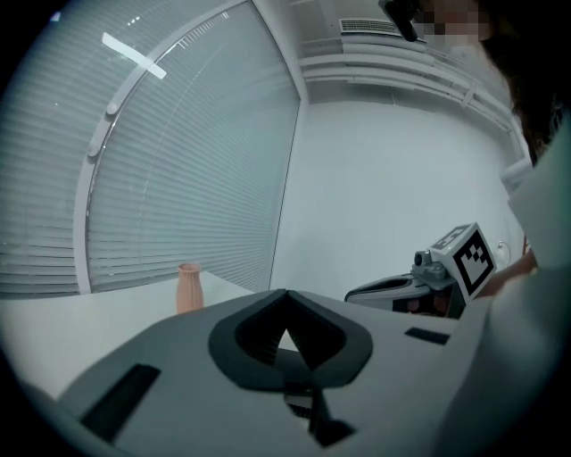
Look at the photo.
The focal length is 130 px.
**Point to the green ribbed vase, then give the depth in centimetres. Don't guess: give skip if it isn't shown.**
skip

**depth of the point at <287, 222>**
About 114.1 centimeters

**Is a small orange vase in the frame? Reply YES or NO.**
YES

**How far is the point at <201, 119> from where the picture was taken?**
About 36.5 centimeters

